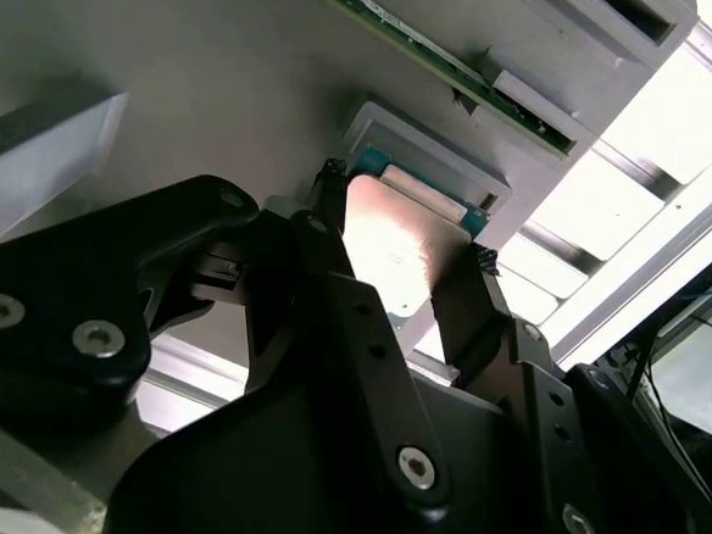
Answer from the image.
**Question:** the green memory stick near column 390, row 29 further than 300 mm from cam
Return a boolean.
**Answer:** False

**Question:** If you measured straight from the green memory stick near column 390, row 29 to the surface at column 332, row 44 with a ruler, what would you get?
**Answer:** 27 mm.

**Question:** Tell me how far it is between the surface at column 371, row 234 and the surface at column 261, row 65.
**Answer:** 64 mm.

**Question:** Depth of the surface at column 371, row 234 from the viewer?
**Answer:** 145 mm.

